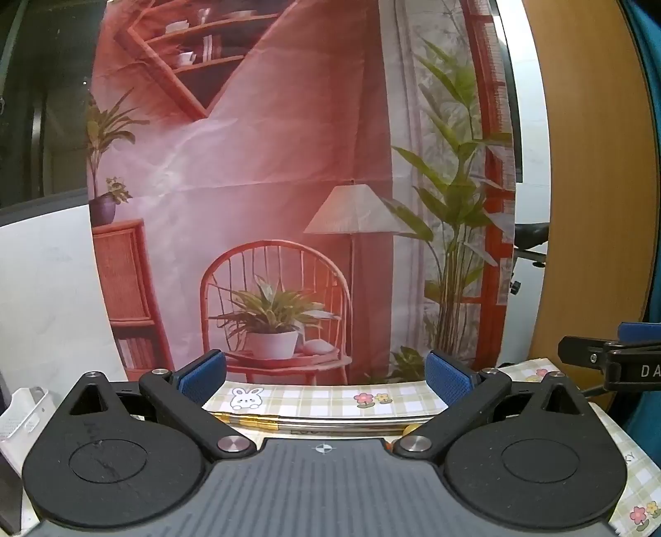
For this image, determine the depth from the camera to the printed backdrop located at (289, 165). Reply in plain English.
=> Approximately 66.5 centimetres.
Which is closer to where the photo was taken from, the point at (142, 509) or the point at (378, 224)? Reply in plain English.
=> Looks like the point at (142, 509).
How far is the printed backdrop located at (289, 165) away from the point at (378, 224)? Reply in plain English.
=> Roughly 24.9 centimetres in a straight line.
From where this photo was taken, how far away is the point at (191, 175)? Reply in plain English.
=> The camera is 64.6 centimetres from the point at (191, 175).
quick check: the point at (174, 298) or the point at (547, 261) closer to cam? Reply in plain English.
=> I'd say the point at (547, 261).
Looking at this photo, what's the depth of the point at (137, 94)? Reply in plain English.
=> Maybe 56.7 centimetres.
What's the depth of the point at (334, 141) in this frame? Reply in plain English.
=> Approximately 65.8 centimetres.
